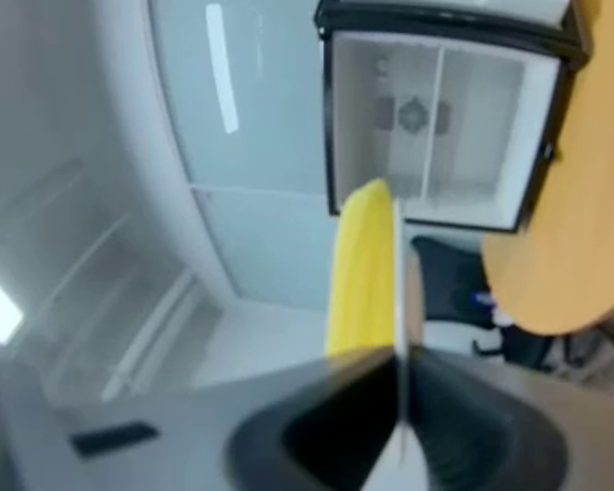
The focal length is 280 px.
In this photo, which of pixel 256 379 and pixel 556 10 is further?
pixel 556 10

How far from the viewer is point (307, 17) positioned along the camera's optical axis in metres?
0.903

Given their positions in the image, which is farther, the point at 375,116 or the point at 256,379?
the point at 375,116

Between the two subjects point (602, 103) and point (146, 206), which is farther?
point (146, 206)

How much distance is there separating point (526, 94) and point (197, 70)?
1.410 meters

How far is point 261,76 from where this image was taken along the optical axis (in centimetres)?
114.0

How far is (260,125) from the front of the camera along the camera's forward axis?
1.310 meters

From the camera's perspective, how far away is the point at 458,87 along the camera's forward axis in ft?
1.672

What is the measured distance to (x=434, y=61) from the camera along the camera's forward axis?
1.647 feet

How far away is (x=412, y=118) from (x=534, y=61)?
32.3 cm

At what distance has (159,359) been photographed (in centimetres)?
205.5

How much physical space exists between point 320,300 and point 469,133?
1.728m

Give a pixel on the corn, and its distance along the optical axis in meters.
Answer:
[361,274], 0.140 meters

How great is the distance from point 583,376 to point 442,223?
1209 mm

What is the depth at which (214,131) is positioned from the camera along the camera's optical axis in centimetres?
143.5

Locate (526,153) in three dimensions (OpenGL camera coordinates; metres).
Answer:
(0.421, 0.180, -0.407)

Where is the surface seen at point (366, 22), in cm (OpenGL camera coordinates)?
(7.0, 34.5, -34.8)

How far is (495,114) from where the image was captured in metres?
0.508

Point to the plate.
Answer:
[392, 482]
